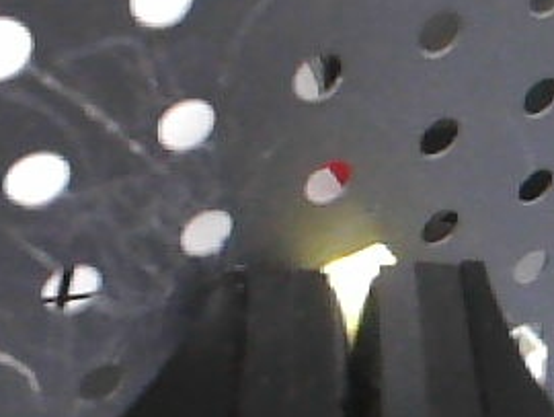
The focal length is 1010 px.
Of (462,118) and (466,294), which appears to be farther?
(462,118)

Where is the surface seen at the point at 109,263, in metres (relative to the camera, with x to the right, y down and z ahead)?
(-0.019, 0.006, 0.119)

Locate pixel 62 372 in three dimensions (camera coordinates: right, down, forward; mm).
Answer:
(-25, 19, 125)

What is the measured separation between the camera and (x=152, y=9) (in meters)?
0.101

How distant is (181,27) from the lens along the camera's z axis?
0.104 metres

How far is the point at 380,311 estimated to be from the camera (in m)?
0.104

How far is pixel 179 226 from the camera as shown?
119 mm

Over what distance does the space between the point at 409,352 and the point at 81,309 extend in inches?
1.65

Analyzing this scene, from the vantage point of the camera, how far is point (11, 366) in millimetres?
121

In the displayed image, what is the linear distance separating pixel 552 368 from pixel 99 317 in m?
0.083

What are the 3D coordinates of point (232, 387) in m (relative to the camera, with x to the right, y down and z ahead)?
(-0.004, 0.016, 0.092)

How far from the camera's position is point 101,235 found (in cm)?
11.6

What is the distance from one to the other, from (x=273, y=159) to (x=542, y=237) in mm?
50

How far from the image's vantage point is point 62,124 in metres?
0.105

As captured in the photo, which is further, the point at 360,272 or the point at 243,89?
the point at 360,272

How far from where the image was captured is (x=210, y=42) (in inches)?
4.21

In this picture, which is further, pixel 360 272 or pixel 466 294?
pixel 360 272

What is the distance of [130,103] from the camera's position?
0.352 feet

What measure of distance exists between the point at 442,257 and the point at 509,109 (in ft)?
0.078

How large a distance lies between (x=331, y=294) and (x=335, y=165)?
2.0 cm
